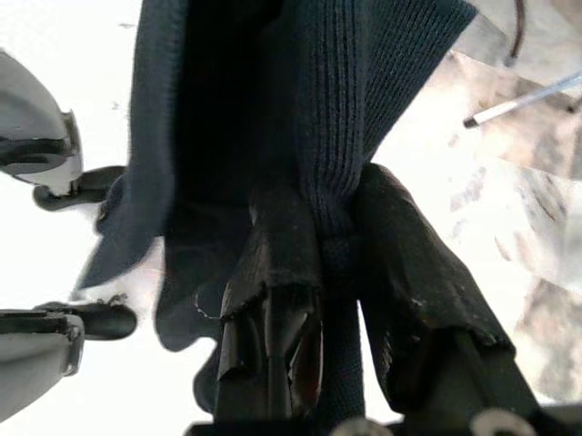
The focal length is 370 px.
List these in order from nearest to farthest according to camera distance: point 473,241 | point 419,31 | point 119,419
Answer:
point 419,31 → point 119,419 → point 473,241

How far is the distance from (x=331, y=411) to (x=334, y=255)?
0.113 ft

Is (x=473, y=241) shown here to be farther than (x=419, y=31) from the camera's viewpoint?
Yes

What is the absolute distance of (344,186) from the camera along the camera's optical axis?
75mm

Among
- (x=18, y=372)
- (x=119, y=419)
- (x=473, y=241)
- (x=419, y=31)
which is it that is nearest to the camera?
(x=419, y=31)

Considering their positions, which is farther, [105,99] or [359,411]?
[105,99]

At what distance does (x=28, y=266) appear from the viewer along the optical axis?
71.4 centimetres

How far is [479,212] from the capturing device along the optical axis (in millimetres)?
1018

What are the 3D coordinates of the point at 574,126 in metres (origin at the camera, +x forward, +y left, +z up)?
(1.167, -0.903, 0.282)

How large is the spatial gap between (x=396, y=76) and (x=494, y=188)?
3.671ft

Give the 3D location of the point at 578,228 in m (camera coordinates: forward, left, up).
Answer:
(1.096, -0.862, -0.042)

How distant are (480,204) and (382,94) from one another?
1.075m

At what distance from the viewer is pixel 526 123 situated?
1.118 metres

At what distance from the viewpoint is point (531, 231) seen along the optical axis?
1.050 meters

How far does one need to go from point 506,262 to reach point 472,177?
0.832 feet

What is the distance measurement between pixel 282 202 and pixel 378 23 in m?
0.039

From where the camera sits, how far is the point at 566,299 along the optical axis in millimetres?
1038

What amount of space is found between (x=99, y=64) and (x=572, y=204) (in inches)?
53.19

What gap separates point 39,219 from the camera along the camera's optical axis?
0.730 m

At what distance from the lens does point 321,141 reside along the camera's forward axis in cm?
7.2

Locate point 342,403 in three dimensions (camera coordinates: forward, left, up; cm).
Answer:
(7.8, -1.1, -4.0)

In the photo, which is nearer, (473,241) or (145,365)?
(145,365)

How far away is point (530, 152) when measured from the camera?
3.615ft
